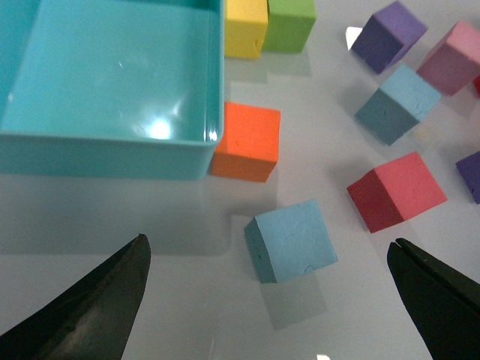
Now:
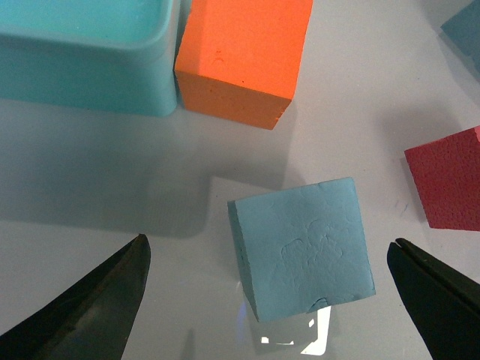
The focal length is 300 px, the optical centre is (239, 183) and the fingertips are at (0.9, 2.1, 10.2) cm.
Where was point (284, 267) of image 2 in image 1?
[286, 250]
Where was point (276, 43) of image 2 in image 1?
[265, 134]
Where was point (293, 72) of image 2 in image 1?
[275, 148]
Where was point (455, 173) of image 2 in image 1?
[373, 195]
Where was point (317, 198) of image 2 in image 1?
[298, 211]
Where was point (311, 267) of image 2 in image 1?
[300, 248]
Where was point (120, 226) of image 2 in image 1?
[174, 252]
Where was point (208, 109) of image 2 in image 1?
[227, 172]
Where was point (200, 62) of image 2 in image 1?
[228, 147]
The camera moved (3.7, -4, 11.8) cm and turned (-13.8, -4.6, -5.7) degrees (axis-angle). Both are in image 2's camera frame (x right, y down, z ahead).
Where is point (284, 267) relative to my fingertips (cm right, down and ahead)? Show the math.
Match in image 1: (286, 250)
Lens distortion: small
Without the rotation = (286, 250) rotated by (13.8, 4.6, 5.7) degrees = (306, 183)
Disparity in y = 183 - 267 = -84 px
Pixels from centre = 183 - 183 = 0 px
Depth = (focal length · move down - pixels from centre · move ahead) / disparity = (300 · (-4) - 0 · 11.8) / (-84) = (-1200 - 0) / (-84) = -1200 / (-84) = 14.3 cm
Right of the camera = (x - centre x) · depth / focal length = (284 - 239) · 14.3 / 300 = 2.1 cm
Down from the camera = (y - centre y) · depth / focal length = (267 - 183) · 14.3 / 300 = 4.0 cm
Offset = (right, down, depth) - fingertips = (2.1, 4.0, 14.3) - (0.9, 2.1, 10.2) = (1.2, 1.9, 4.1) cm
Between the fingers? no
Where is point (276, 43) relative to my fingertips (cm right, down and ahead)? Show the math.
Match in image 1: (265, 134)
Lens distortion: small
Without the rotation = (265, 134) rotated by (13.8, 4.6, 5.7) degrees = (301, 59)
Disparity in x = 301 - 276 = 25 px
Pixels from centre = 301 - 239 = 62 px
Depth = (focal length · move right - pixels from centre · move ahead) / disparity = (300 · 3.7 - 62 · 11.8) / 25 = (1110 - 731.6) / 25 = 378.4 / 25 = 15.1 cm
Right of the camera = (x - centre x) · depth / focal length = (276 - 239) · 15.1 / 300 = 1.9 cm
Down from the camera = (y - centre y) · depth / focal length = (43 - 183) · 15.1 / 300 = -7.0 cm
Offset = (right, down, depth) - fingertips = (1.9, -7.0, 15.1) - (0.9, 2.1, 10.2) = (1.0, -9.1, 4.9) cm
Between the fingers? no
